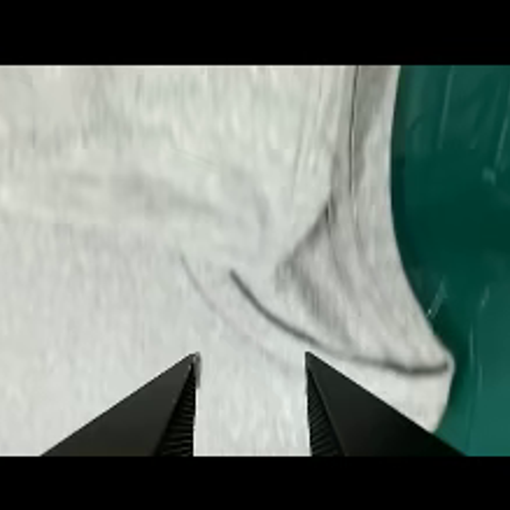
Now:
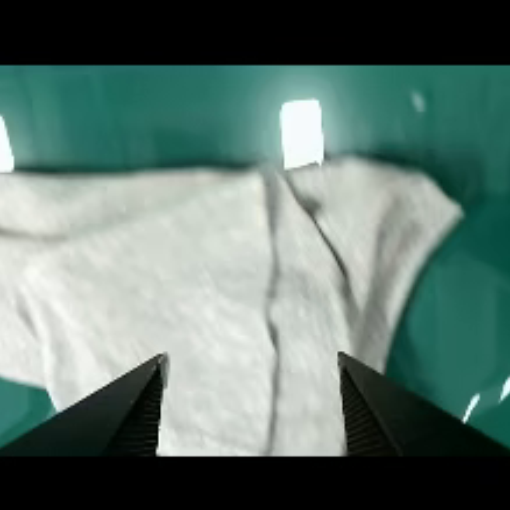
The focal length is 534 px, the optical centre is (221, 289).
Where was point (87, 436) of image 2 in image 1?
on the gripper
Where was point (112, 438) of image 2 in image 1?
on the gripper
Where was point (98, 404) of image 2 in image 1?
on the gripper
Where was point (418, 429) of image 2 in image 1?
on the gripper
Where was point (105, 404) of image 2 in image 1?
on the gripper
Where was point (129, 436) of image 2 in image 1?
on the gripper
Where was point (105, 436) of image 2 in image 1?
on the gripper
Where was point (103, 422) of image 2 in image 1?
on the gripper
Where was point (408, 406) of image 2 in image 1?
on the gripper
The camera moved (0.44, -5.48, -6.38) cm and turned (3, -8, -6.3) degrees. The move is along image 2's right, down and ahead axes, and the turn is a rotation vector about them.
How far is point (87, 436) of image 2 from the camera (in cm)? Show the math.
Match in image 1: it moves with the camera, so can't triangulate
Depth by eye ≈ 11.0 cm
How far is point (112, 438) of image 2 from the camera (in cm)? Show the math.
Match in image 1: it moves with the camera, so can't triangulate
Depth by eye ≈ 11.9 cm
